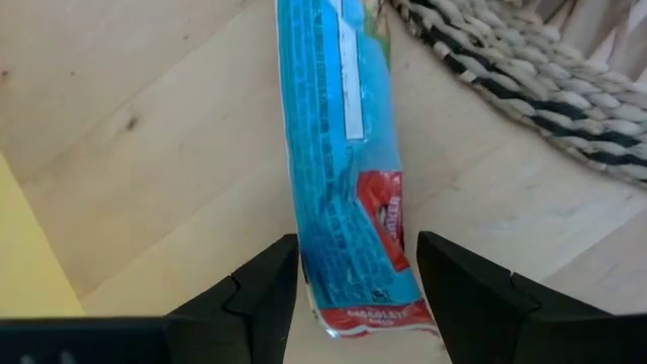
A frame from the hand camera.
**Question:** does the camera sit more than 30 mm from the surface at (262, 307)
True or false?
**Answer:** true

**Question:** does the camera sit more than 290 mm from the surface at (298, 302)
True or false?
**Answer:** false

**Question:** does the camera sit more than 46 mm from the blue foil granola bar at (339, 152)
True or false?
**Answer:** true

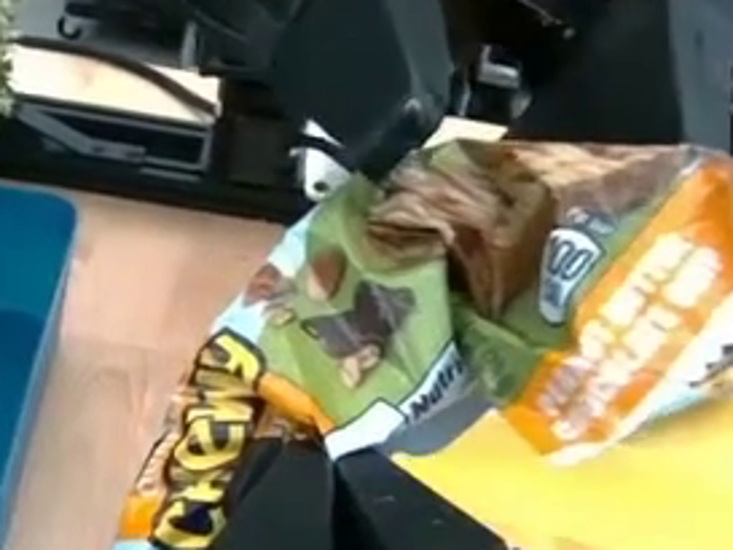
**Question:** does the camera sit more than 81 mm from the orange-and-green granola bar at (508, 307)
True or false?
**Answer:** true

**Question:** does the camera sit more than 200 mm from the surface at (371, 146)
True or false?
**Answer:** false

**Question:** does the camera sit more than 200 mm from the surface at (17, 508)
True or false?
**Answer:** true

